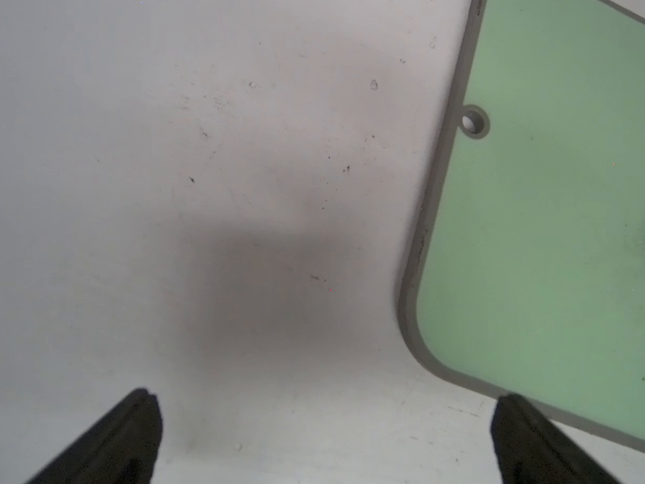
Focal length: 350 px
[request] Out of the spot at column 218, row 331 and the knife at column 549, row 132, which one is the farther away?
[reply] no knife visible
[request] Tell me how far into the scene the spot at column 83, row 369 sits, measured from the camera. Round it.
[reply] 6 inches
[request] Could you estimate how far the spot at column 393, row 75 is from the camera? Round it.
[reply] 7 inches
